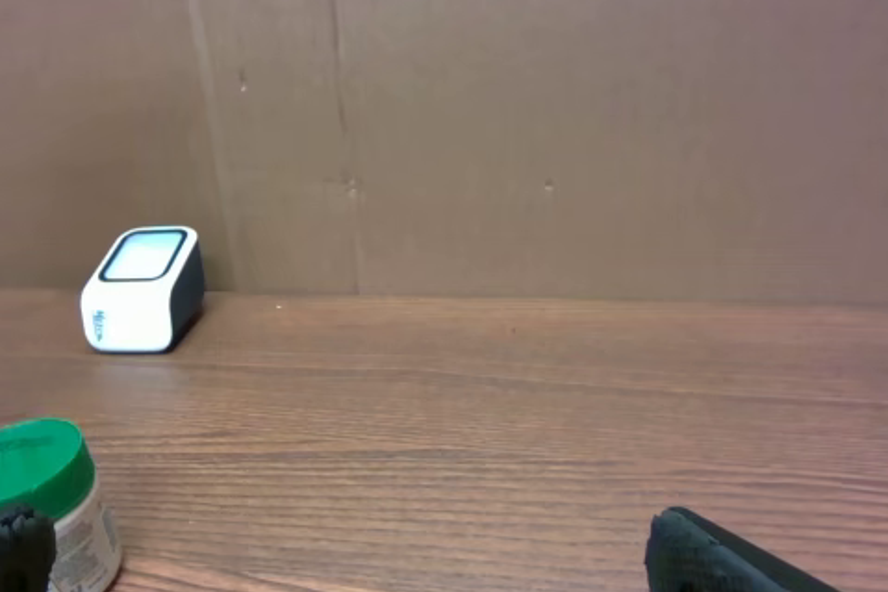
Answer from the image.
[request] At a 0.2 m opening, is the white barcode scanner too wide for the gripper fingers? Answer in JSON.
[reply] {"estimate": false}
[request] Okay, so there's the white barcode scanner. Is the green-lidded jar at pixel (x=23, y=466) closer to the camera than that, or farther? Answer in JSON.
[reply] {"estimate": "closer"}
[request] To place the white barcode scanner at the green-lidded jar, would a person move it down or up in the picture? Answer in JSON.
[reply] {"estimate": "down"}
